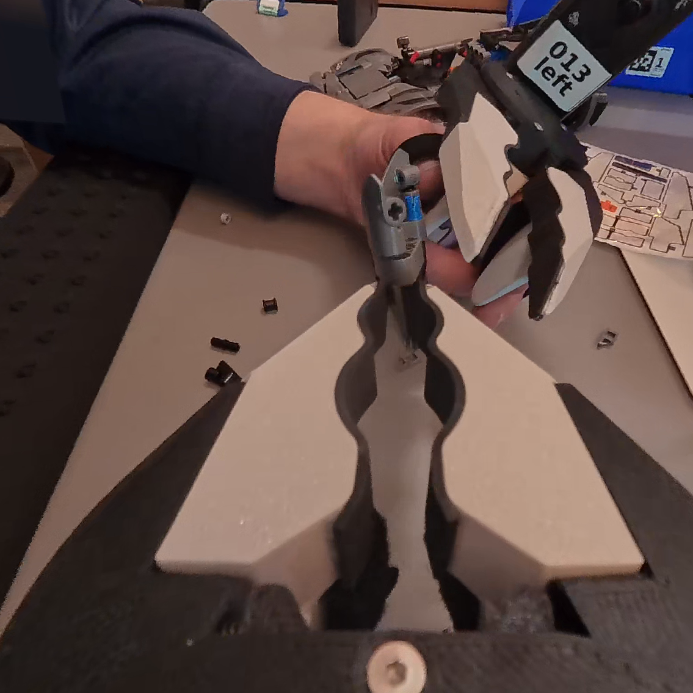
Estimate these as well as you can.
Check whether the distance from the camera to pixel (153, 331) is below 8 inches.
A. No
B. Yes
A. No
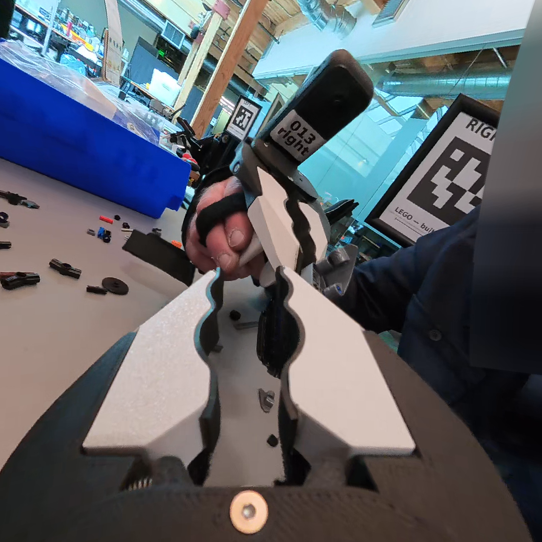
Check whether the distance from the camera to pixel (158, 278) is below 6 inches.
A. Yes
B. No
B. No
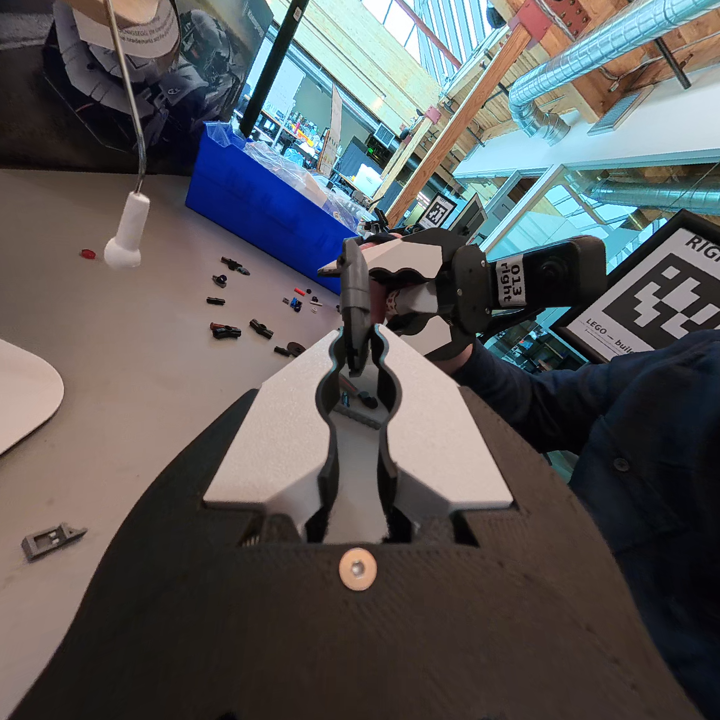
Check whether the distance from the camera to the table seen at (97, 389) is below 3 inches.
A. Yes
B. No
B. No
